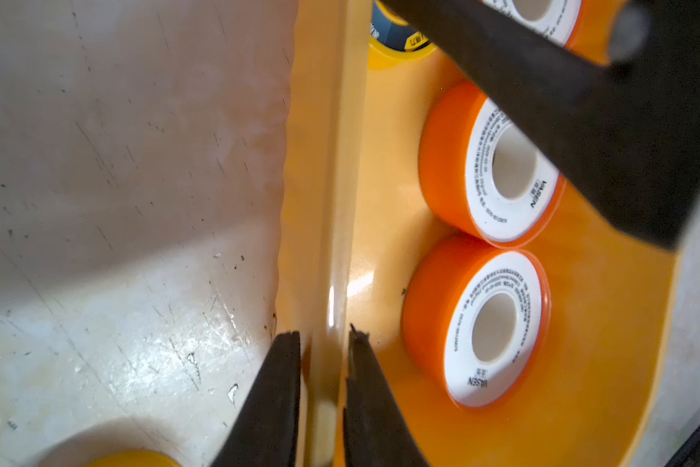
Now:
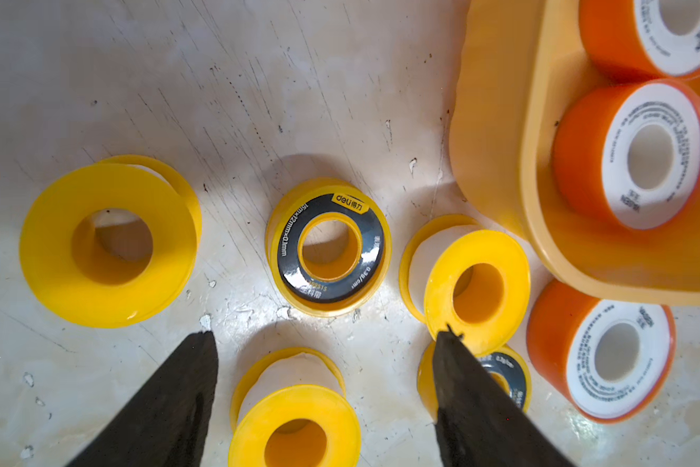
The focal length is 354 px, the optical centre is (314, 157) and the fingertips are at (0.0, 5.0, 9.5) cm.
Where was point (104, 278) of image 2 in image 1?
out of view
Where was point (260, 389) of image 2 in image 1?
out of view
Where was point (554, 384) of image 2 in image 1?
out of view
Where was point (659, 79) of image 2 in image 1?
[500, 249]
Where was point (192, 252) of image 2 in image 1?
out of view
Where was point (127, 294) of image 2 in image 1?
out of view
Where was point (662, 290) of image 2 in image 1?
out of view
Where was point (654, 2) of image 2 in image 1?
[487, 173]
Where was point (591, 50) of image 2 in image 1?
[433, 208]
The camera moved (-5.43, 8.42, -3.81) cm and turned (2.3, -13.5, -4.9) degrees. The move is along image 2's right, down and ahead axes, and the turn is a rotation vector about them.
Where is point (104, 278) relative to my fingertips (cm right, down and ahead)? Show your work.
Match in image 1: out of view, so can't triangulate
Depth by eye ≈ 12.9 cm
Right of the camera ≈ -7.7 cm
Down from the camera ≈ 4.1 cm
Offset = (right, down, depth) - fingertips = (-7.7, 4.1, 12.9) - (0.0, 5.0, 9.5) = (-7.7, -0.9, 3.4) cm
If I closed now, would that point be between the fingertips? no
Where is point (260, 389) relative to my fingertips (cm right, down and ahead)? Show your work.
Match in image 1: out of view, so can't triangulate
Depth by eye ≈ 15.3 cm
Right of the camera ≈ -2.4 cm
Down from the camera ≈ 9.4 cm
Offset = (right, down, depth) - fingertips = (-2.4, 9.4, 15.3) - (0.0, 5.0, 9.5) = (-2.4, 4.4, 5.8) cm
If I closed now, would that point be between the fingertips? no
